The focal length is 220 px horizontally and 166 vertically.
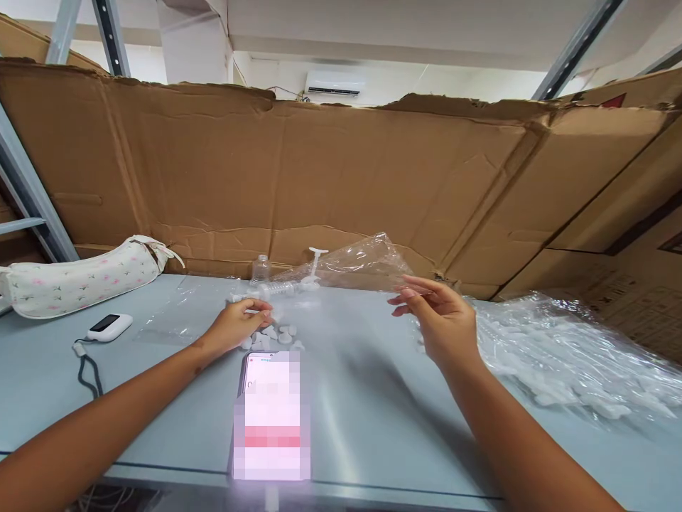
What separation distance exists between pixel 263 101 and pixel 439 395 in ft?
2.065

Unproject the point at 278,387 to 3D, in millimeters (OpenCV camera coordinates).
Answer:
(-84, 239, 297)

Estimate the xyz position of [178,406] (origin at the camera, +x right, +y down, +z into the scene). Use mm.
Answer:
(-206, 263, 243)

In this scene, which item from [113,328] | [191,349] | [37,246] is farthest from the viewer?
[37,246]

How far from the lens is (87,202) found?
1.104ft

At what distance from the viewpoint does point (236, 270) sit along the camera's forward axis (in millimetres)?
496

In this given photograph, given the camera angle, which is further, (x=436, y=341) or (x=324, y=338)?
(x=324, y=338)

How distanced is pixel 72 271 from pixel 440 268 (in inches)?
28.99

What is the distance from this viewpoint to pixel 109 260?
29.6cm

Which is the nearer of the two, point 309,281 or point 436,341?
point 436,341

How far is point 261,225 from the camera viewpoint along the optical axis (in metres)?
0.471

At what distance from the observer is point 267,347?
0.335 m

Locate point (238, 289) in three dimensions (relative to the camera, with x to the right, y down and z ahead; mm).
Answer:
(-223, 101, 457)

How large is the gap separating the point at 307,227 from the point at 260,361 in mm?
349

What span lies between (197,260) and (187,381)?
34.2 cm

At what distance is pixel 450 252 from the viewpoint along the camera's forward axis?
1.963ft

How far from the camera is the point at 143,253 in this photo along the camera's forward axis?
0.355 meters

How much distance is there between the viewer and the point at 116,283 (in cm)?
31.0

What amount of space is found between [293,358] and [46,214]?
0.586 m

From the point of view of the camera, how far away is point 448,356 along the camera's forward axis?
0.288 meters

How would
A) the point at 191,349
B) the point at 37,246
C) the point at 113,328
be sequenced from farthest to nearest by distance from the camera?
the point at 37,246
the point at 113,328
the point at 191,349

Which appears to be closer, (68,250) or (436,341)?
(436,341)

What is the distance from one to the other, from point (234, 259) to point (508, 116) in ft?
1.917
